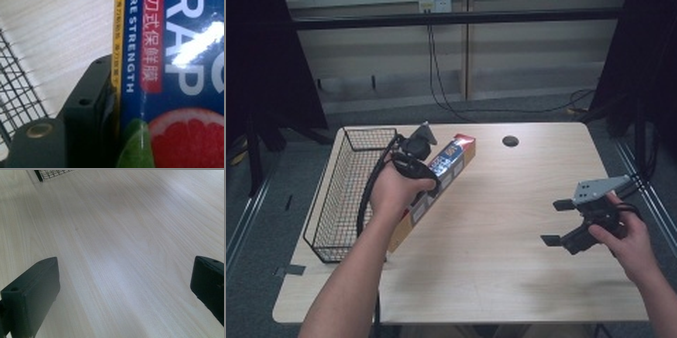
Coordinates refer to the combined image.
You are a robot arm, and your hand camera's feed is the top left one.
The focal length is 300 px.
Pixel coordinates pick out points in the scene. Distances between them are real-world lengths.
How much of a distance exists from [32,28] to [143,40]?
0.192 meters

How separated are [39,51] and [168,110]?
0.642 ft

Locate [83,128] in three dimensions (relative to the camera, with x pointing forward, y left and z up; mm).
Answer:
(77, 7, -11)

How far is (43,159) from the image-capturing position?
6.5 cm

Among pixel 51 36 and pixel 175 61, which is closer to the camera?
pixel 175 61

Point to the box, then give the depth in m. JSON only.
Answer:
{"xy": [209, 50], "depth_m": 0.078}

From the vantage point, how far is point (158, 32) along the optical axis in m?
0.081

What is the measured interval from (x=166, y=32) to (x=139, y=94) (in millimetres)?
19

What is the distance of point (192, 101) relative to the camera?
3.03 inches

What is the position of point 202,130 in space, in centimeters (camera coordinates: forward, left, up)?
(7.6, -2.4, -1.2)

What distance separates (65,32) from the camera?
0.252 m

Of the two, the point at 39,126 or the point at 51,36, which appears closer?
the point at 39,126

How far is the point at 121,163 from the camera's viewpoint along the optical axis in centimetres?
8.0

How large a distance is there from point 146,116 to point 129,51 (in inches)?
0.72

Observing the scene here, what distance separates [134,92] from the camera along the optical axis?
81 millimetres

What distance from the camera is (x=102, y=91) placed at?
0.083 m

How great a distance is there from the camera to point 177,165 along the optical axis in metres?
0.076
